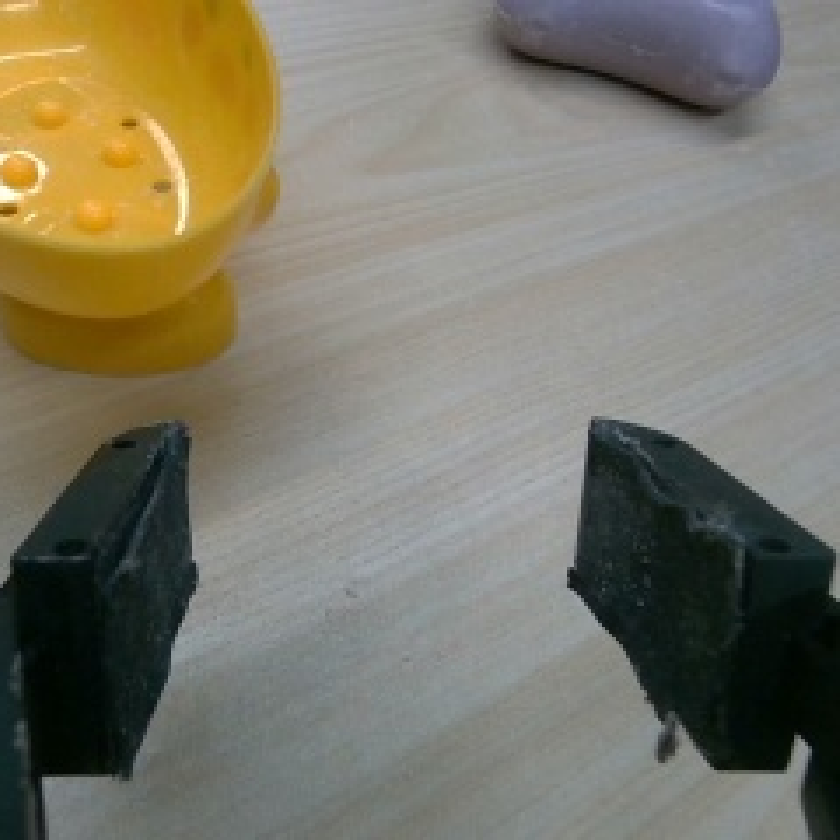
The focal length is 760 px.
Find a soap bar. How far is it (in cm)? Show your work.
Position in the image: (691, 47)
Edge pixels: (526, 54), (778, 54)
Size in pixels = 778 - 526 = 252 px
Physical size ~ 7.8 cm
Depth = focal length * physical size / size in pixels = 760 * 7.8 / 252 = 23.5 cm
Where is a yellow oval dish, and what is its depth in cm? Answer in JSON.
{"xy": [64, 120], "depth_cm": 16.9}
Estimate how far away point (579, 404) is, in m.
0.174
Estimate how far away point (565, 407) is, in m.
0.173
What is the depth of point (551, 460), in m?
0.164
